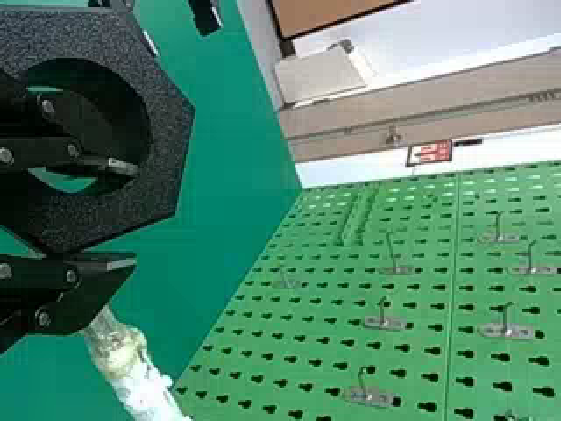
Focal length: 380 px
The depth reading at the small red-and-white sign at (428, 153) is 1.5 meters.
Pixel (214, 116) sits 0.9 meters from the camera.
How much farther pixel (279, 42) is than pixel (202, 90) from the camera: 2.2 meters.
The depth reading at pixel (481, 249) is 0.8 meters.
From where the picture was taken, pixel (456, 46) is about 2.6 meters away.
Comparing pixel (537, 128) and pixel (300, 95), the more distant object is pixel (300, 95).
